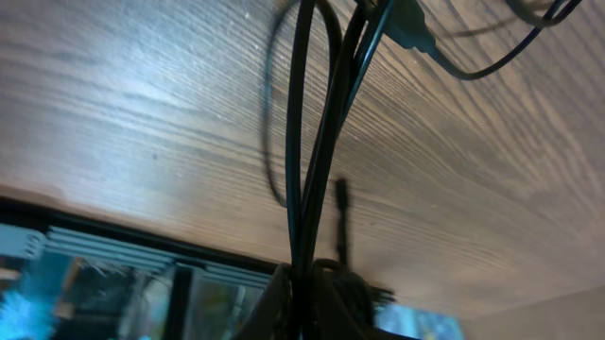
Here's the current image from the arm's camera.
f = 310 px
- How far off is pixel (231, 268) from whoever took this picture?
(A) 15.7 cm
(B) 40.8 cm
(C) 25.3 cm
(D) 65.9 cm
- B
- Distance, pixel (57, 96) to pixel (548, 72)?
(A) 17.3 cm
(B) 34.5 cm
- B
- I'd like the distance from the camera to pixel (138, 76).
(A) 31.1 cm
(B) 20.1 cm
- B
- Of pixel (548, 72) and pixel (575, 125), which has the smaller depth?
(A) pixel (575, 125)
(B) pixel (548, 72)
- B
